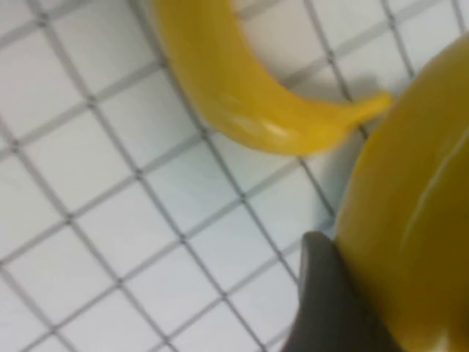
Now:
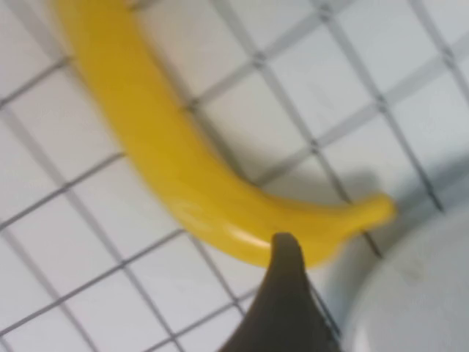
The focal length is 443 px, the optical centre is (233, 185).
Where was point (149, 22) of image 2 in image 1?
out of view
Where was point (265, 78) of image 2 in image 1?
out of view
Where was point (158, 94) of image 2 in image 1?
out of view
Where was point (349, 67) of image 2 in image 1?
out of view
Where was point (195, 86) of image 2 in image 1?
out of view
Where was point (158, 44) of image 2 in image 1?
out of view
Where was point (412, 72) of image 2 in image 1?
out of view
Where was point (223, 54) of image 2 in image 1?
out of view
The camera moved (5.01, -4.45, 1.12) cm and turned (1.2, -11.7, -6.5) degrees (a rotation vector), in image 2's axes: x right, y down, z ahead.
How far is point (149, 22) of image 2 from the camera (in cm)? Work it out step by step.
In image 1: out of view, so can't triangulate
Depth ≈ 21.3 cm
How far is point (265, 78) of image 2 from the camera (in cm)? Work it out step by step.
In image 1: out of view, so can't triangulate
Depth ≈ 22.0 cm
